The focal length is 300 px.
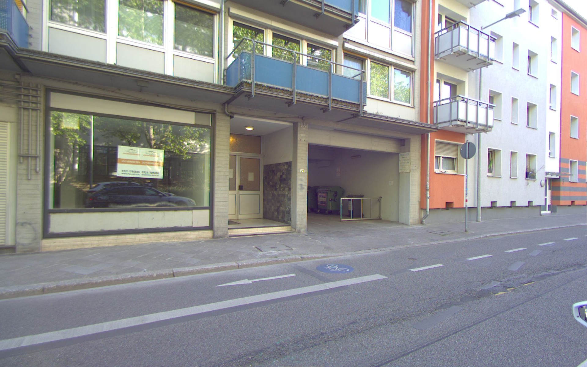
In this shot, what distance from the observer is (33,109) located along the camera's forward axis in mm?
6206

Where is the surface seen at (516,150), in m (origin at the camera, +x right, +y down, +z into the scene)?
(11.88, -1.83, 16.17)

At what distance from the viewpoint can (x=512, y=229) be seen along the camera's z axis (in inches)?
451

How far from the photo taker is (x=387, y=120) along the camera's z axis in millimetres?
10218

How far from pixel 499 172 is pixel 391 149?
710 cm

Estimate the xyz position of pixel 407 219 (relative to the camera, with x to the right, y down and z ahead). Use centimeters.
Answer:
(448, 131, 1212)

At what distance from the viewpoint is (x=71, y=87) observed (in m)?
6.57

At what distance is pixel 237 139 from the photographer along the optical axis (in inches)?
435

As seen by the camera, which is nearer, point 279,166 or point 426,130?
point 279,166

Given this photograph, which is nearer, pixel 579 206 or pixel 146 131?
pixel 146 131

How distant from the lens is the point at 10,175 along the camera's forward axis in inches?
242

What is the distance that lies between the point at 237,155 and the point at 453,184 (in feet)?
31.1

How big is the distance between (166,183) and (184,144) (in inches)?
233

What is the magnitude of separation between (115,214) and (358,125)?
792 cm

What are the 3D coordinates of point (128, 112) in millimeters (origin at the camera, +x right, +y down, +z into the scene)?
(-3998, -1693, 7189)

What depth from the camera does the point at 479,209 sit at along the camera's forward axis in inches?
582

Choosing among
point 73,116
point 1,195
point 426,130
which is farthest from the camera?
point 426,130

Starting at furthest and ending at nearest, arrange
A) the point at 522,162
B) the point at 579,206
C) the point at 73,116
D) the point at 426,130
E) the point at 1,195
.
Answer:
the point at 579,206 → the point at 522,162 → the point at 426,130 → the point at 73,116 → the point at 1,195

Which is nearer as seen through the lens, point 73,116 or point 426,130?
point 73,116

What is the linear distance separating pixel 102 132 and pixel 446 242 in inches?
506

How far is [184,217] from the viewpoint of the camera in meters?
7.89

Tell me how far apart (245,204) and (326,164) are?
7123 mm

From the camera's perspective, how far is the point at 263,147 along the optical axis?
11428mm
